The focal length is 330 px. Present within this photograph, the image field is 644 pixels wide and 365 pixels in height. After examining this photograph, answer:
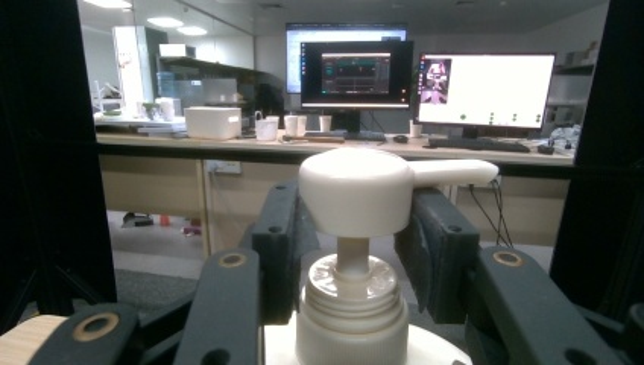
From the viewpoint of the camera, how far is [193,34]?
12.508ft

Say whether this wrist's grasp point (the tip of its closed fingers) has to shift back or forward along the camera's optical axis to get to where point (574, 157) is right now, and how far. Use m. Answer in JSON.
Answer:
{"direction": "forward", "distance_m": 0.902}

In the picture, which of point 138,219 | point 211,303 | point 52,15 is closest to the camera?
point 211,303

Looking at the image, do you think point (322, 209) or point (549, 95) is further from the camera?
point (549, 95)

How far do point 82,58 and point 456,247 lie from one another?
4.558ft

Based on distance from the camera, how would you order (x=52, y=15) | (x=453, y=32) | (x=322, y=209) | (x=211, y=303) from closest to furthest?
(x=211, y=303)
(x=322, y=209)
(x=52, y=15)
(x=453, y=32)

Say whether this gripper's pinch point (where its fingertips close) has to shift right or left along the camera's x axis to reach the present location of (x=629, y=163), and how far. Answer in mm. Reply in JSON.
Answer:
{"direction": "right", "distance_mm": 900}

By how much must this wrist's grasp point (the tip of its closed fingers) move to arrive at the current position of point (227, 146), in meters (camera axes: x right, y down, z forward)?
(-0.330, -0.128, 1.011)

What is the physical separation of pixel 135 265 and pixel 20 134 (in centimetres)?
102.4

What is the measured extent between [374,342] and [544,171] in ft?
3.72

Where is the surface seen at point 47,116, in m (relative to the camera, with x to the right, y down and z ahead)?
(-0.953, -0.230, 1.140)

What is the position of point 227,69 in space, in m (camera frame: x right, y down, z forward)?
(-1.107, -1.326, 3.861)

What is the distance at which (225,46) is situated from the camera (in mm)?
3803

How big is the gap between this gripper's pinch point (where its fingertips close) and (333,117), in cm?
193.7

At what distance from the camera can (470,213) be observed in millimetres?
1499

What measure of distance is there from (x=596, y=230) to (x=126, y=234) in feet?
8.38

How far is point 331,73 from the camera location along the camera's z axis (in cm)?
180.1

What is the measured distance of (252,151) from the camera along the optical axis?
3.633ft

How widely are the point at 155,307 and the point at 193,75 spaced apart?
10.256 ft

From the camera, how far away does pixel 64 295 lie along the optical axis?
4.295 feet

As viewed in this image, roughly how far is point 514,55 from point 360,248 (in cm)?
183.4

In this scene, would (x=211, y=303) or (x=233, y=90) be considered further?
(x=233, y=90)

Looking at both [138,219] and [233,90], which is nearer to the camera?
[138,219]

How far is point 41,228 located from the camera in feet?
3.96

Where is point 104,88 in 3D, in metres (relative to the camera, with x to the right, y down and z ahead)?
(-2.566, -1.101, 3.866)

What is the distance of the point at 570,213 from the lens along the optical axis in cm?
107.6

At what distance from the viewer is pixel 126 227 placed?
7.801 ft
